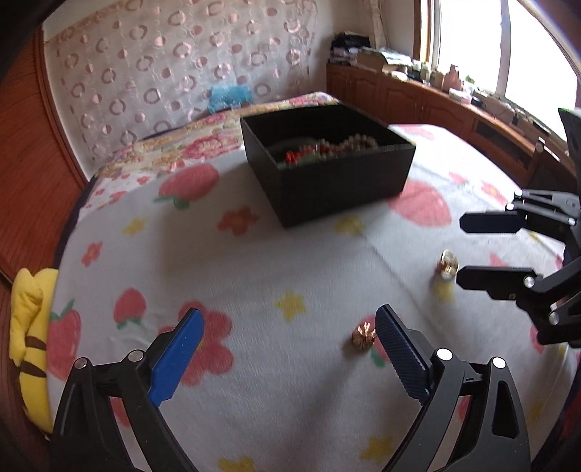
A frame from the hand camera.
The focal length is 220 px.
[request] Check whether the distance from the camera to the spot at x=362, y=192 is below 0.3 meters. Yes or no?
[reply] Yes
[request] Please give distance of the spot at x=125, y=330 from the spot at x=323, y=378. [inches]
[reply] Approximately 5.6 inches.
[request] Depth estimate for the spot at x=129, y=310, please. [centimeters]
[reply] It's about 13.5 centimeters away.
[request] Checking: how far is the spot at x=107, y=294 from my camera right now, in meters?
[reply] The spot at x=107, y=294 sits about 0.143 meters away.
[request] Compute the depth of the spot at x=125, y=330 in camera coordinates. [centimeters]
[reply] About 12.4 centimeters from the camera.
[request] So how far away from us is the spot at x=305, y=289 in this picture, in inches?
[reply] The spot at x=305, y=289 sits about 5.6 inches away.
